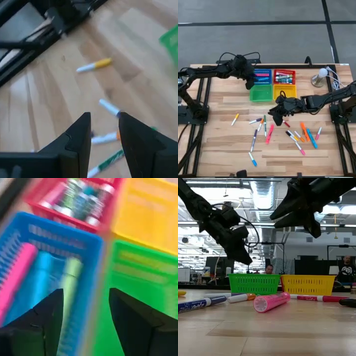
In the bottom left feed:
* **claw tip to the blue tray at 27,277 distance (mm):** 126
